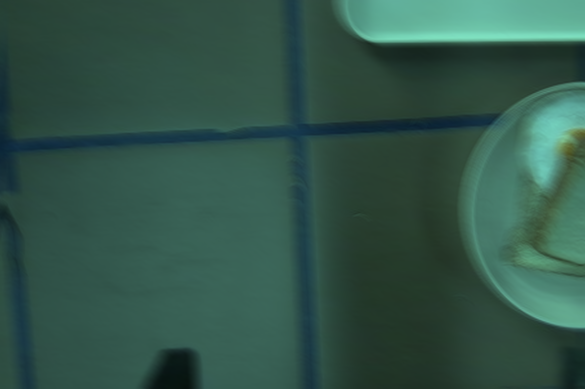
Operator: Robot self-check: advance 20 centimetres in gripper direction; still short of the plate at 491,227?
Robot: yes
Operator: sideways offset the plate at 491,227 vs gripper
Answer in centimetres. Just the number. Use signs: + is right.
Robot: 12.4
